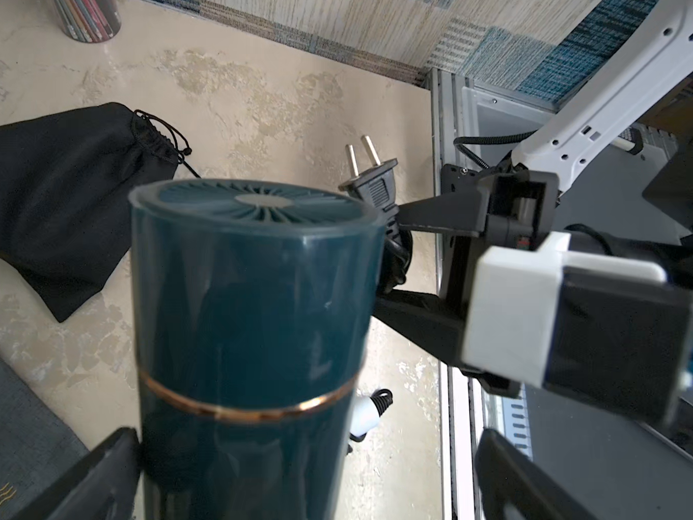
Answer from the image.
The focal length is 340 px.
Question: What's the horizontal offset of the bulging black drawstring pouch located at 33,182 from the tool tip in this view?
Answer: It comes to 26.9 cm to the left.

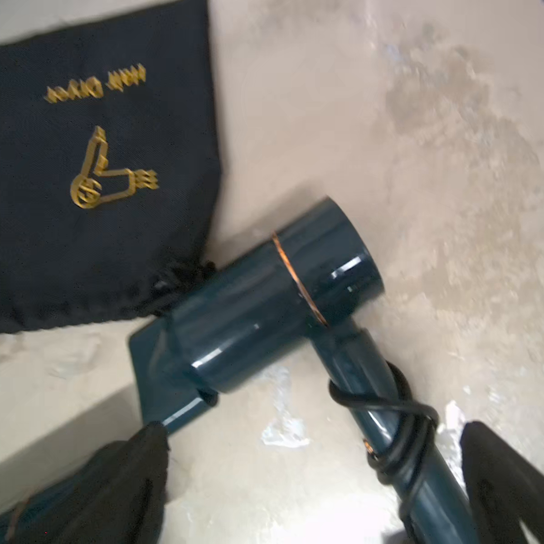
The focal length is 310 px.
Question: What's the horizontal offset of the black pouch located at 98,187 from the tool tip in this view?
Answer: It comes to 18.5 cm to the left.

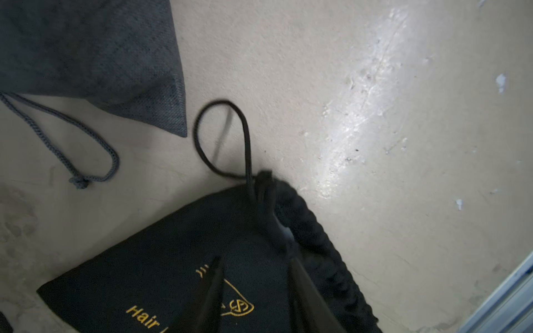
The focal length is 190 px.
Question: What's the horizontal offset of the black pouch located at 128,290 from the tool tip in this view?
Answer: It comes to 11.1 cm to the left.

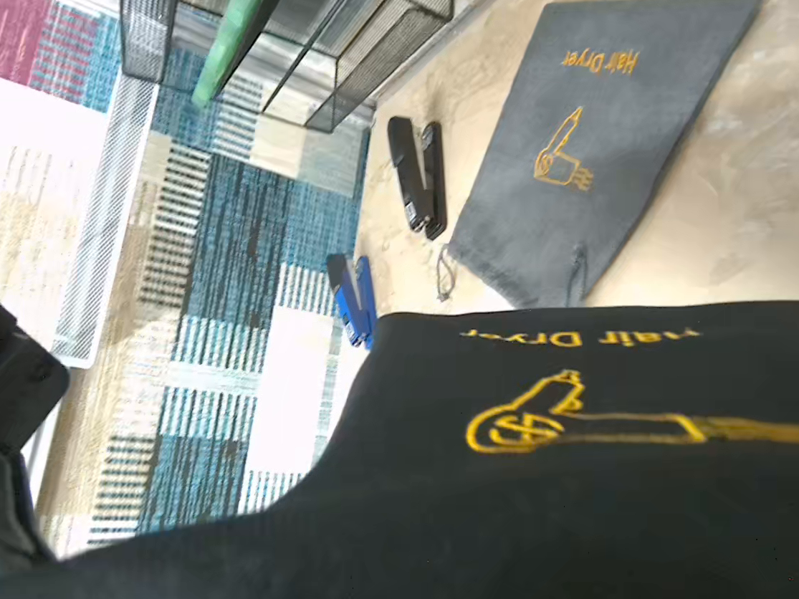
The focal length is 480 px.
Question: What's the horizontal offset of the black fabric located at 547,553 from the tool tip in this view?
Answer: It comes to 2.4 cm to the right.

